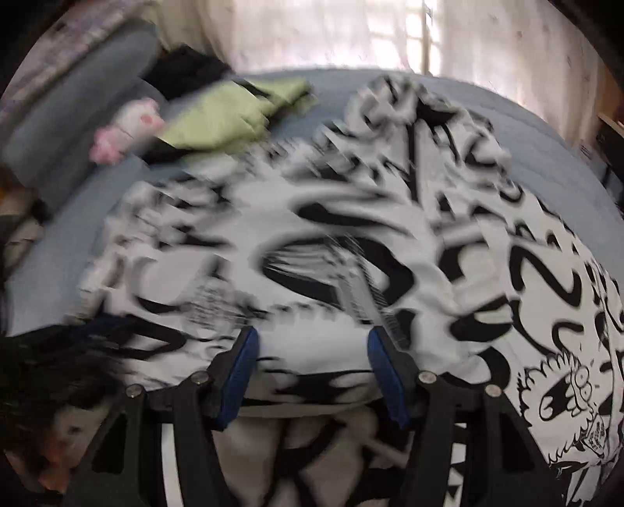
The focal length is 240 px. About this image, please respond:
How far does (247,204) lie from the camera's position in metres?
0.20

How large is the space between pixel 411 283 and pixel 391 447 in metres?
0.10

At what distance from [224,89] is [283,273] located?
0.52 m

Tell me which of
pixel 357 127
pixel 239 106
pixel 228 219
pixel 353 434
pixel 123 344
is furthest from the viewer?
pixel 239 106

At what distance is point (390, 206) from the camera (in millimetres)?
174

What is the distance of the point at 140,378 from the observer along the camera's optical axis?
0.392ft

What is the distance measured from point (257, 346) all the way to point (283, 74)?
3.084 ft

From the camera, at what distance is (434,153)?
22.9 centimetres

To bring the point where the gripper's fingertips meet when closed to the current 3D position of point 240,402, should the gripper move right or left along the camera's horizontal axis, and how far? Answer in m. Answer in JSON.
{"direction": "left", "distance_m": 0.031}

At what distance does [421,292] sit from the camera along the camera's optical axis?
13.3cm

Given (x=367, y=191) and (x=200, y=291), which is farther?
(x=367, y=191)

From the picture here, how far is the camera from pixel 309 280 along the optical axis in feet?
0.49

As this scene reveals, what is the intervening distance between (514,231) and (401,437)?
0.21 m

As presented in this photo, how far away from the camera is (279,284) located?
150mm

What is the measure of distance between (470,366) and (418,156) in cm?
22.3

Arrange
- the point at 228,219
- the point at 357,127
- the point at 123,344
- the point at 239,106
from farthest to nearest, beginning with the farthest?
the point at 239,106
the point at 357,127
the point at 228,219
the point at 123,344

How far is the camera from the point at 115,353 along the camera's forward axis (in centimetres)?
12.8

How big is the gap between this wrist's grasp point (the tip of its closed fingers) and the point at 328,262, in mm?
48

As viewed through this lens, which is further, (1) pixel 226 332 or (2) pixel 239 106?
(2) pixel 239 106

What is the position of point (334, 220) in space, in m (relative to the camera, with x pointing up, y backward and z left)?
(0.035, -0.169, -0.015)

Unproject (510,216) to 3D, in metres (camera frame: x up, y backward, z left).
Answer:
(0.056, -0.187, -0.210)

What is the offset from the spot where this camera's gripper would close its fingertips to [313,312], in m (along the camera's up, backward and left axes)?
(0.011, -0.007, 0.001)

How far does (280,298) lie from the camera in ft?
0.47

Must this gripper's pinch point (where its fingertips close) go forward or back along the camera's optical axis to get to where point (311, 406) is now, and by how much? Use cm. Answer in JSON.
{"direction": "back", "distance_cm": 2.0}

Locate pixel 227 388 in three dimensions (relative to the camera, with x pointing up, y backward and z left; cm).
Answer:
(-4.4, -7.6, 3.1)

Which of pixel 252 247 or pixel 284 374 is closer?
pixel 284 374

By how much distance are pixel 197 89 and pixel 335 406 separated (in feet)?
3.71
